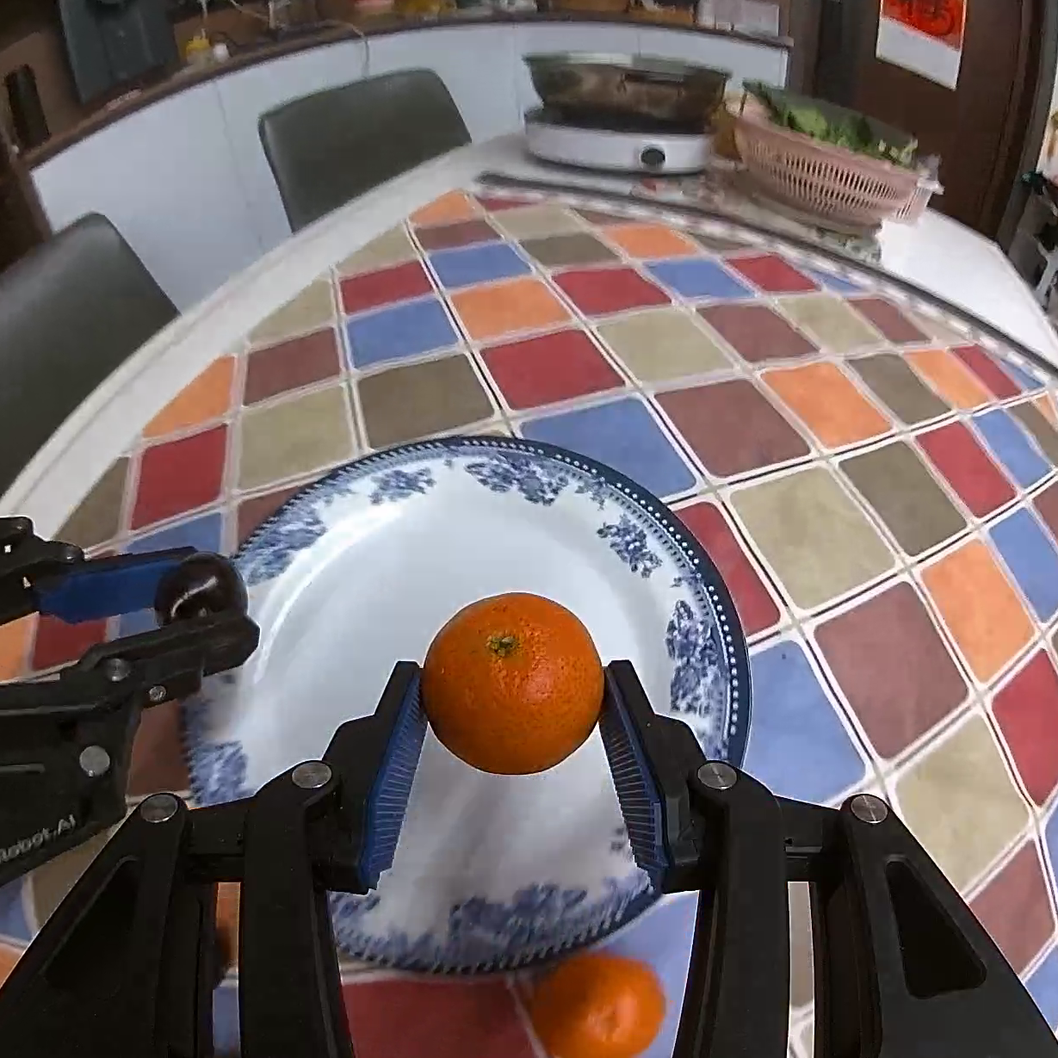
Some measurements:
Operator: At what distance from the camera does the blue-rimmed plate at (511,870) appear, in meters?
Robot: 0.15m
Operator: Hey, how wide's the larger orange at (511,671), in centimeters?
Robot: 4cm
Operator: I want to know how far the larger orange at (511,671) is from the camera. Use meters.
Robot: 0.10m
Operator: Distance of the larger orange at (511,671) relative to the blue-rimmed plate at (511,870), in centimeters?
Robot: 9cm
